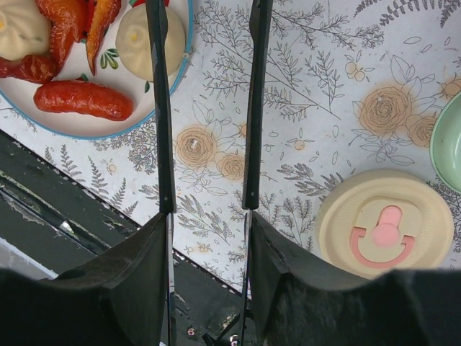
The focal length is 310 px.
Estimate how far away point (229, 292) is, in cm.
34.9
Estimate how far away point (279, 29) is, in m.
0.261
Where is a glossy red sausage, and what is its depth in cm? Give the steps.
Pixel: (85, 97)
Edges: (36, 92), (133, 105)
Size in pixels = √((133 − 36)² + (105 − 92)²) = 98 px
Physical size ≈ 8.8 cm
Distance = focal length × physical size / size in pixels = 310 × 8.8 / 98 = 27.8 cm
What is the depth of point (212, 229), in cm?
32.8
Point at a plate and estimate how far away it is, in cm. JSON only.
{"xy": [76, 125], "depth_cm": 29.2}
